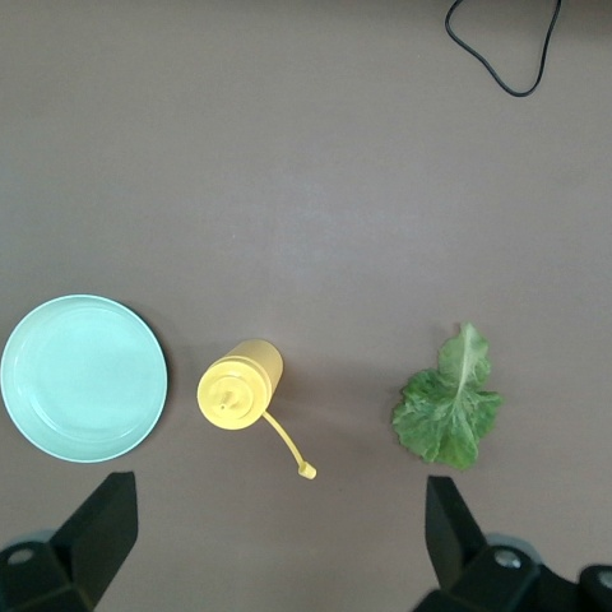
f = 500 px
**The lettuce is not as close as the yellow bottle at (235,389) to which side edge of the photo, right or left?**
left

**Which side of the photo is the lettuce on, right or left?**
right

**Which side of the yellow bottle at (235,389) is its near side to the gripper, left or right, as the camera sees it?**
right

